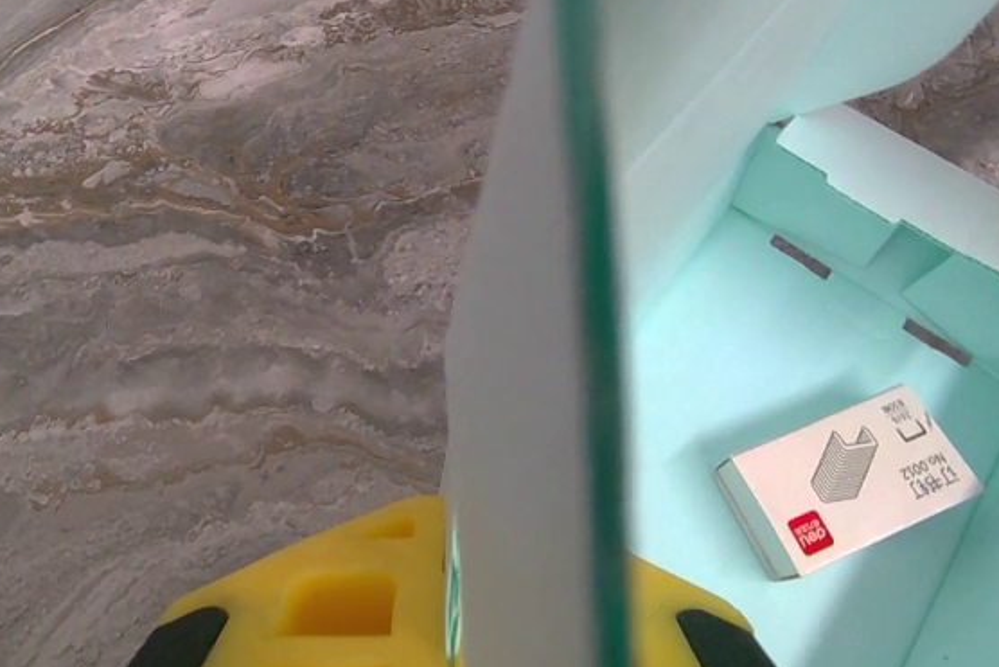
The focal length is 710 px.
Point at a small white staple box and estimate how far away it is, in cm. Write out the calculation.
Location: (836, 486)
Opposite edges: (742, 527), (942, 435)
Apparent size = √((942 − 742)² + (527 − 435)²) = 220 px
True size ≈ 5.8 cm
Distance from the camera = focal length × true size ÷ apparent size = 710 × 5.8 ÷ 220 = 18.7 cm
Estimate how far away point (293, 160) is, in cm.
24.5
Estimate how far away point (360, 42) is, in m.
0.280
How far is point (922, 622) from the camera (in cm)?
17.0
